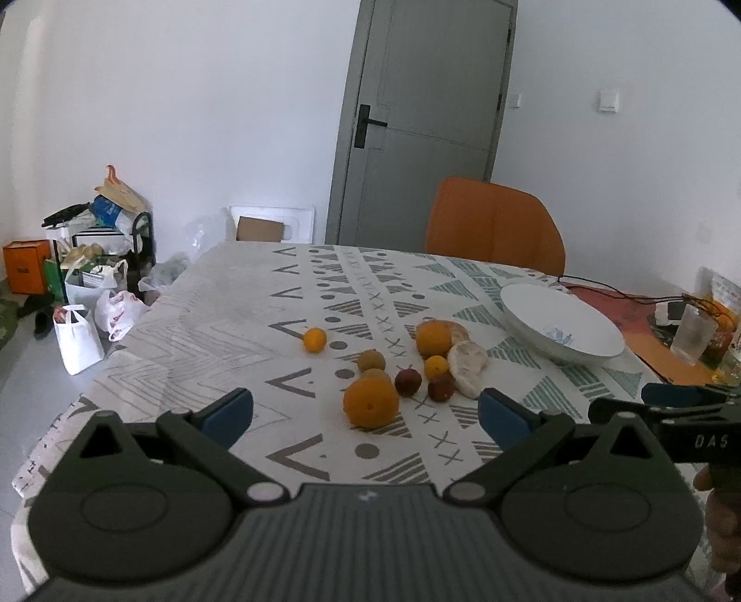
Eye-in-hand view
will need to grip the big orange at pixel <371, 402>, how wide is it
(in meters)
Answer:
About 0.044 m, judging by the image.
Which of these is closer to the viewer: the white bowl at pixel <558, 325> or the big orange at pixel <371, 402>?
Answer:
The closer one is the big orange.
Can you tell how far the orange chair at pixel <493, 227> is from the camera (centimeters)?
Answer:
I'd estimate 97.0 cm.
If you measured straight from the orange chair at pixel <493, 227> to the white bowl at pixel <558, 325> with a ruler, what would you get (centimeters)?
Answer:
I'd say 56.6 cm.
